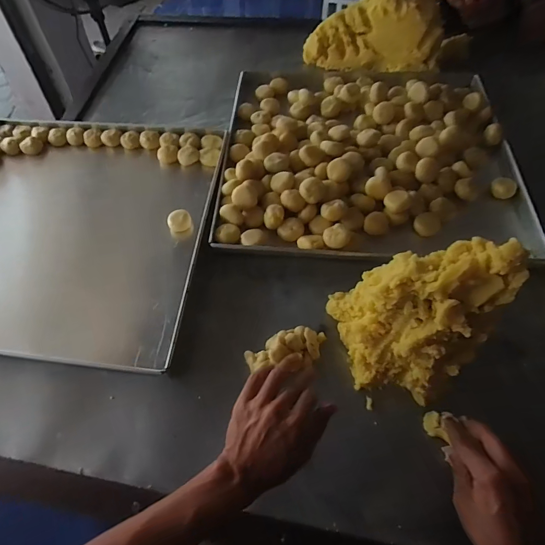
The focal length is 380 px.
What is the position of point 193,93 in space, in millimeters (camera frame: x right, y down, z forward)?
(-193, -424, 907)

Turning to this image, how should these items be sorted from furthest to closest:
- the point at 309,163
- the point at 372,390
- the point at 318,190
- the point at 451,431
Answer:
the point at 309,163 > the point at 318,190 > the point at 372,390 > the point at 451,431

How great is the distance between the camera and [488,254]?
0.42 meters

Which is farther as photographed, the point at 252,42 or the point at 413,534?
the point at 252,42

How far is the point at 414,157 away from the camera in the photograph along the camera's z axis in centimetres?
69.4

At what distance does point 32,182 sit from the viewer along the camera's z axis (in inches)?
30.44

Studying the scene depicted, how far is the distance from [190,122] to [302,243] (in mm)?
437

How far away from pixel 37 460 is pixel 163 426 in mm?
159

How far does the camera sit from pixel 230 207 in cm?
62.8

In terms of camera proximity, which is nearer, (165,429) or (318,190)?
(165,429)

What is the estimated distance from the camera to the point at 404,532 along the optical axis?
40.0 centimetres

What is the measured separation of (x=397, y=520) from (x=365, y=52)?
0.92m

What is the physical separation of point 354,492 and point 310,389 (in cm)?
13.6

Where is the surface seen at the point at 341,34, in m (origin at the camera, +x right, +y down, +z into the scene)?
(0.150, -0.539, 0.915)

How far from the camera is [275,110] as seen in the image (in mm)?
821

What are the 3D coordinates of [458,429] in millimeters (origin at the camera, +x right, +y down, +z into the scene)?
(212, 182, 448)

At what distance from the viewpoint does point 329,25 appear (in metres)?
0.93

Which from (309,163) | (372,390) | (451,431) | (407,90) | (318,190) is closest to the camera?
(451,431)

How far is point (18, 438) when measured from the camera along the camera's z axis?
17.42 inches

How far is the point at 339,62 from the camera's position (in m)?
0.94

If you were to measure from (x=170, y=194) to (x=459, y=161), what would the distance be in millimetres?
544

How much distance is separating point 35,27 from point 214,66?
3.092ft

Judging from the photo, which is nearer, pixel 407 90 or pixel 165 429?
pixel 165 429
